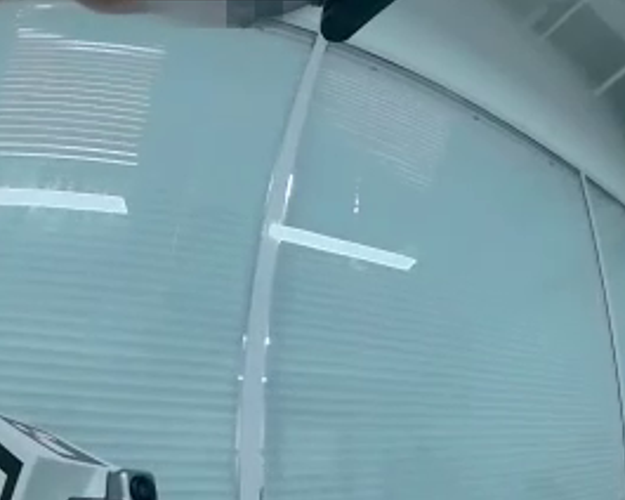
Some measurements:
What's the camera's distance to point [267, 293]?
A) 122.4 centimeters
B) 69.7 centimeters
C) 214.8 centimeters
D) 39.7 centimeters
B
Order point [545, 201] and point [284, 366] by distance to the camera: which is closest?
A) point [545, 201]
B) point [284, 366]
B
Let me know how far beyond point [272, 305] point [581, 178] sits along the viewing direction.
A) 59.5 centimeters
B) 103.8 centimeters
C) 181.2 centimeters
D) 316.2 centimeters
A
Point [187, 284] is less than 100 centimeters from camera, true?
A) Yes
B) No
A
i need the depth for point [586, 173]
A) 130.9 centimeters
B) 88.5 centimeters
A
